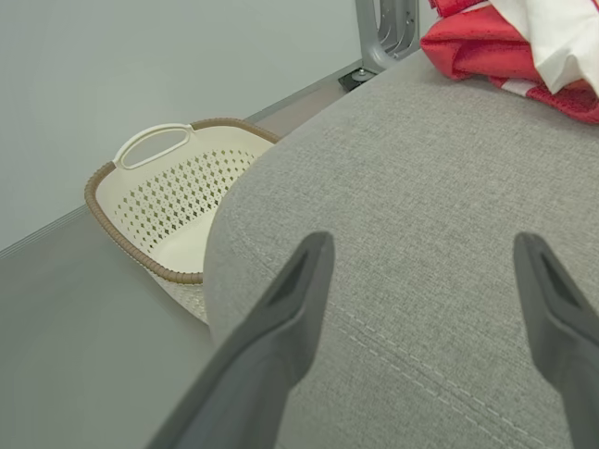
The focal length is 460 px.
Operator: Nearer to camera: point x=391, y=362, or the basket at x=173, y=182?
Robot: Point x=391, y=362.
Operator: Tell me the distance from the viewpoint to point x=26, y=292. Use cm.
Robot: 60.4 cm.
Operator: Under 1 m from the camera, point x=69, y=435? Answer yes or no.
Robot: Yes.
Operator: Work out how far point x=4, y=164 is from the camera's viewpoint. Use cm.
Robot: 59.7 cm.
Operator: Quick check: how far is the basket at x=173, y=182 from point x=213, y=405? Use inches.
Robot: 23.9 in.
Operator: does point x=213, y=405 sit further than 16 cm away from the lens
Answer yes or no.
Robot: No.
